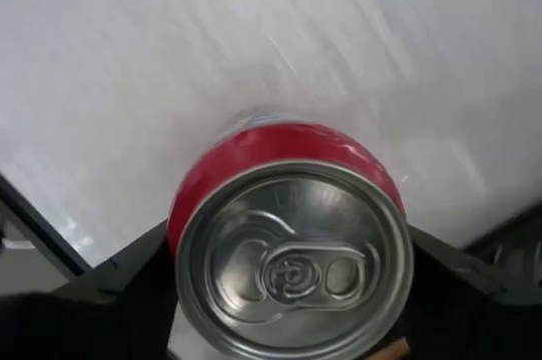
How far are the tips of the gripper jaws from the red can at pixel [288, 248] (centimetres)? A rough figure will do. Answer in JSON.

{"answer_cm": 3}

